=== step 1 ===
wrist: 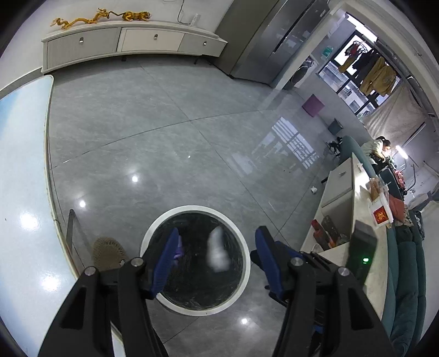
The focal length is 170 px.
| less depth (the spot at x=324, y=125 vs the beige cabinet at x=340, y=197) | beige cabinet at x=340, y=197 |
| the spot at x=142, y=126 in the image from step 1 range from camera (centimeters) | 78.9 |
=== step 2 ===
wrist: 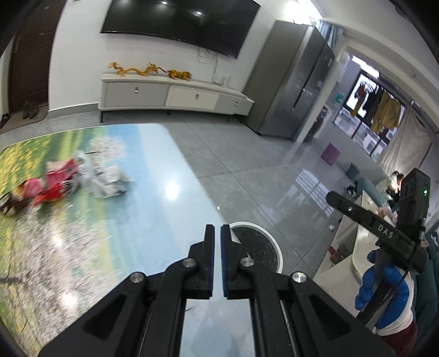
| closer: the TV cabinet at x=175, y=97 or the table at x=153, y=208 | table |
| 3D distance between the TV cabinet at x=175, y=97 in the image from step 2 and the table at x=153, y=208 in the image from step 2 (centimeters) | 152.4 |
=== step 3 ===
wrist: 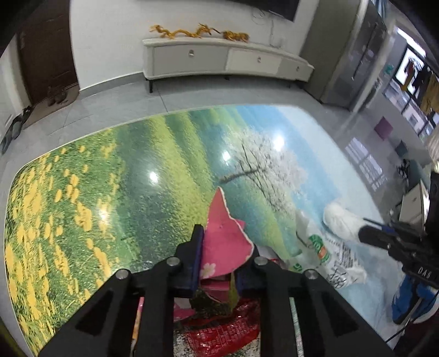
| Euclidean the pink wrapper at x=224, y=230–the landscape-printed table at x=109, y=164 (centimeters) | 14.7 |
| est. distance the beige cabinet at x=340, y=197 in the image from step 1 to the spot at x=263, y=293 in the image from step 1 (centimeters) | 64.7 |
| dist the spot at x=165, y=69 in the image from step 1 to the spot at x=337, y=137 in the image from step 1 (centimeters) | 345.6 |
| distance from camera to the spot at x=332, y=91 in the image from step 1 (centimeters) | 258.2 |
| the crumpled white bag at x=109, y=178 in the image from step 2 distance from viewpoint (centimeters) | 22.2 |
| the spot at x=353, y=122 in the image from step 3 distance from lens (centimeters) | 167.4 |
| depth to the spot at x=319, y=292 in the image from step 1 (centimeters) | 6.2 |
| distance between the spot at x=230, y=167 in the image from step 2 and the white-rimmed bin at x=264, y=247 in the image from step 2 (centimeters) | 83.7 |
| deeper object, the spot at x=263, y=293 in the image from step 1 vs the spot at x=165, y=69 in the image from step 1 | spot at x=165, y=69 in the image from step 1 |
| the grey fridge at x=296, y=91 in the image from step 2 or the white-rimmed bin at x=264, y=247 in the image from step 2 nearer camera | white-rimmed bin |
